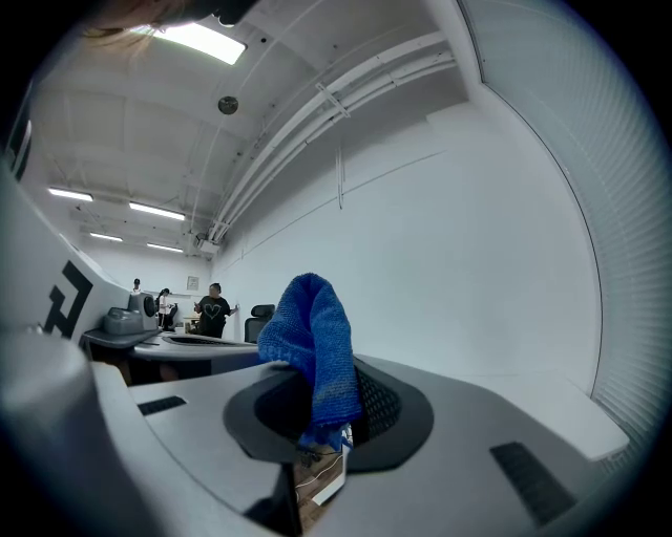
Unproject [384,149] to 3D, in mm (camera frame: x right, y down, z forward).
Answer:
(431, -1059, 1106)

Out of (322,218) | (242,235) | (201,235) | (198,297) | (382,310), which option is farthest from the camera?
(198,297)

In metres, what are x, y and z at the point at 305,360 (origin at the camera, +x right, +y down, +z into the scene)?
(-0.016, 0.049, 0.083)

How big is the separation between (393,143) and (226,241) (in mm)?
4138

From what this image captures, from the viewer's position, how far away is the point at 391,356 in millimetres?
907

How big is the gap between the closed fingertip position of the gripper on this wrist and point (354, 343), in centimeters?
109.3

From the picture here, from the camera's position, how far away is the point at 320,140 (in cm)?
168.4

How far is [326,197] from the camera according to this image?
146.3 centimetres

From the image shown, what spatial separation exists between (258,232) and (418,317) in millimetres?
2427

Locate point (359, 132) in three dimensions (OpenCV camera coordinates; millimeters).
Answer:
(265, -1462, 1304)

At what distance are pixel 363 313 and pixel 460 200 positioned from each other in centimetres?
94.9

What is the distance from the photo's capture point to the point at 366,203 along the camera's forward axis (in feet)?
3.810

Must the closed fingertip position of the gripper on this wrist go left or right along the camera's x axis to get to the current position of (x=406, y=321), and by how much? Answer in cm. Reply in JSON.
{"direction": "right", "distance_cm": 44.3}

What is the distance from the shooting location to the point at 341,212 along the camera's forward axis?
1.310 meters

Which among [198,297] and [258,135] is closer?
[258,135]

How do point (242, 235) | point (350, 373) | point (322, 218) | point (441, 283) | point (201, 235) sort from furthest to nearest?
1. point (201, 235)
2. point (242, 235)
3. point (322, 218)
4. point (441, 283)
5. point (350, 373)

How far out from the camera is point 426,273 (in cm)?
84.5

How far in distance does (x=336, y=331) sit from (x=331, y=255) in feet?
4.092

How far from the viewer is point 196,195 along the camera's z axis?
2.366m

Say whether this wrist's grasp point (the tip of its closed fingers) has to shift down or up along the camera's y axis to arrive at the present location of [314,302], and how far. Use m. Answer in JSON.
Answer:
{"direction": "up", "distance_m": 0.034}

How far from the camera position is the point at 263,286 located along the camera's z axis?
2.037 metres

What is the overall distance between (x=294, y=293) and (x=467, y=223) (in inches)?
40.63

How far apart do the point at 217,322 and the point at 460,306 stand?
3.254 metres

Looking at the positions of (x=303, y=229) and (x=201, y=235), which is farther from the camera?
(x=201, y=235)

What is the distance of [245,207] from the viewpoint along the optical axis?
6.972 ft

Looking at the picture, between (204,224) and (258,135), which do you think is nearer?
(258,135)

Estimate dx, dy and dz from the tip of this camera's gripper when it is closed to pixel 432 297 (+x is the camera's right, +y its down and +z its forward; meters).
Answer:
(0.561, 0.077, 0.702)
